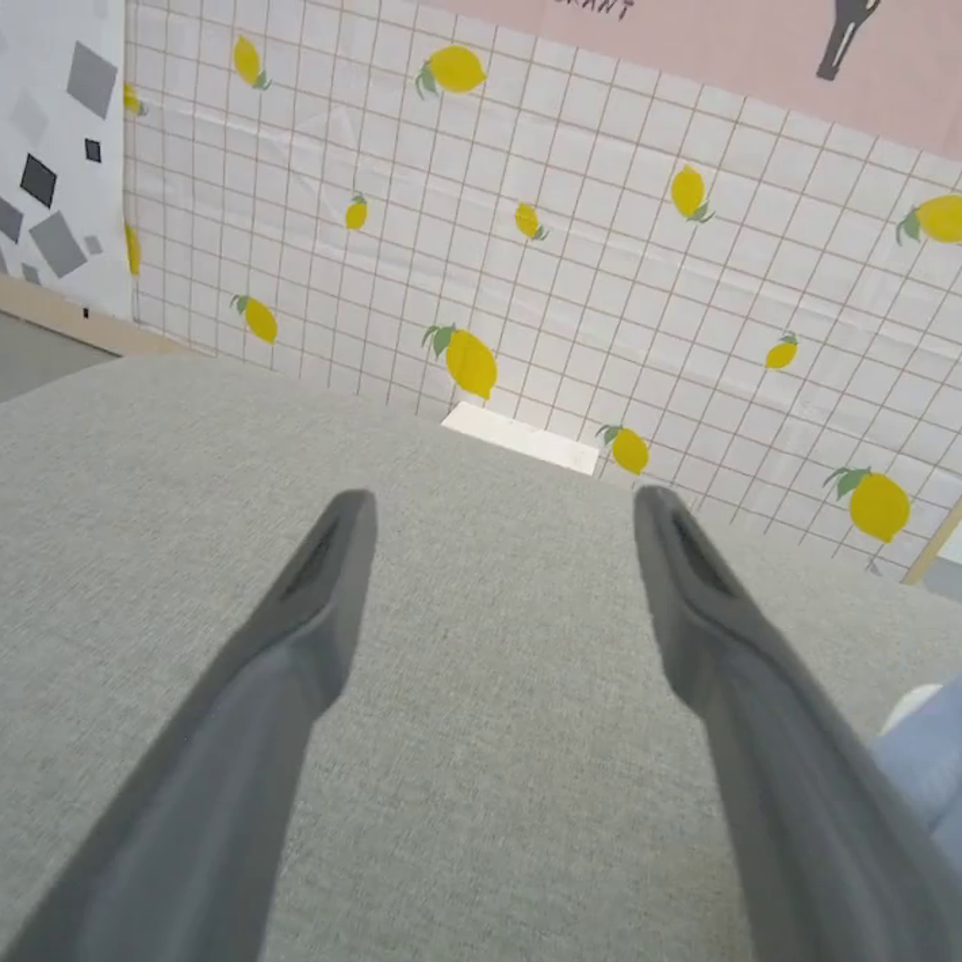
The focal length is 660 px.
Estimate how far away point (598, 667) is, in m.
0.282
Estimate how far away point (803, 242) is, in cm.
78.5
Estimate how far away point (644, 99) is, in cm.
76.6
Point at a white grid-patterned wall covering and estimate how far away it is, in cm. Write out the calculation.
Pixel: (629, 313)
Edges: (533, 422), (648, 70)
Size in the image = √((648 − 533)² + (422 − 70)²) = 370 px
Real size ≈ 46.6 cm
Depth = focal length × real size / size in the image = 660 × 46.6 / 370 = 83.1 cm
